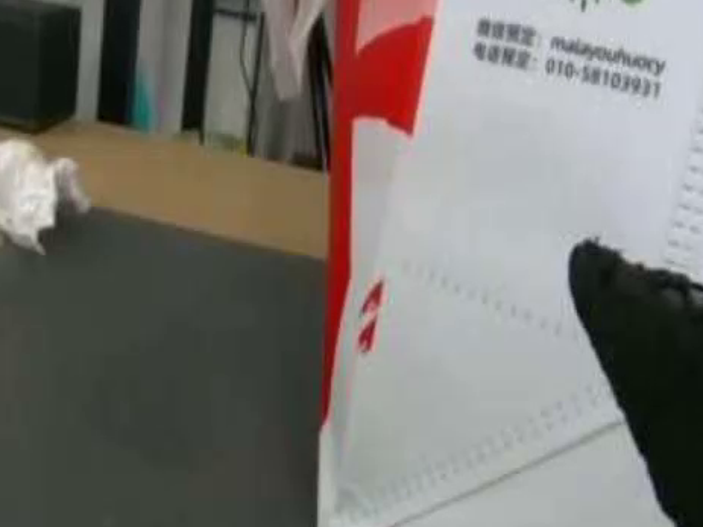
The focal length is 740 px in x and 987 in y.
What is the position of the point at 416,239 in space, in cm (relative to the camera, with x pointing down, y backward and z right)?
(-0.7, -27.5, 2.2)

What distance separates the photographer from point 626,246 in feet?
0.82

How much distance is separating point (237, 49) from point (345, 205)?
5.774ft

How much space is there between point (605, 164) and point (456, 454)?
89mm

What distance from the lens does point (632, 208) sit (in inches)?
9.82

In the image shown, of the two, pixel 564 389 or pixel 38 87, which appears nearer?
pixel 564 389

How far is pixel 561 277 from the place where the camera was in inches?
10.13

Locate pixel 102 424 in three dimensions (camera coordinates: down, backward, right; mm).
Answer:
(57, -336, -118)

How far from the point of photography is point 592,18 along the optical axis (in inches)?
9.88

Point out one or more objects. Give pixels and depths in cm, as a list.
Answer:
- bag (638, 116): 24.8 cm

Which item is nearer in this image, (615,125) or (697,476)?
(697,476)

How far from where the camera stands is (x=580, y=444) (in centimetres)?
26.0

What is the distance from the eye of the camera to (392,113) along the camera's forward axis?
28.0cm

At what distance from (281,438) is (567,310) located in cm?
15.8

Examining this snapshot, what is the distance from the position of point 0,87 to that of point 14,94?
16mm

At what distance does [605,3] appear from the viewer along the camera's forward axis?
25.0 centimetres

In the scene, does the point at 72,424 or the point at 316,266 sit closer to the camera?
the point at 72,424

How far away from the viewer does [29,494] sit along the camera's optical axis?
0.28 meters
